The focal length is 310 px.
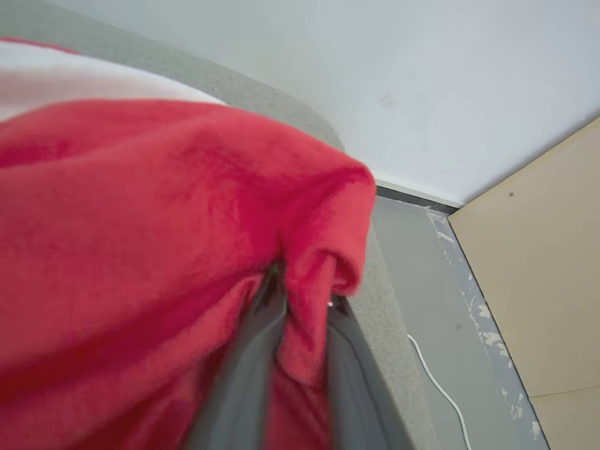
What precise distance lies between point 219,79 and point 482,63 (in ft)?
1.790

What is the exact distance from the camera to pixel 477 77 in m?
0.611

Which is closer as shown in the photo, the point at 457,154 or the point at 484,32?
the point at 484,32

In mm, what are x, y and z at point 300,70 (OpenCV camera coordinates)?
(1, -279, 550)

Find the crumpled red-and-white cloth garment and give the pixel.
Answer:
(93, 250)

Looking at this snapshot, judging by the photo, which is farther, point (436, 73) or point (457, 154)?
point (457, 154)

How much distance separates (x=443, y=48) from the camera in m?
0.552

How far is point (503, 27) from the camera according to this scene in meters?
0.528

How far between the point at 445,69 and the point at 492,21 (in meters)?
0.102

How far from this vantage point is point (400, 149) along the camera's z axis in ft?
2.513

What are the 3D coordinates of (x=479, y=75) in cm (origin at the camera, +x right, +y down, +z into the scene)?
(36.3, -30.3, 60.9)

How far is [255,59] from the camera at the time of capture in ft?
1.701

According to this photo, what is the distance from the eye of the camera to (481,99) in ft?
2.170

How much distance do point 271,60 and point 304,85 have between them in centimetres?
8.1

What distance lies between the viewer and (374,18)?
489mm

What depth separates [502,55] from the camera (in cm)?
57.6

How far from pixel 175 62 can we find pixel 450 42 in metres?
0.501
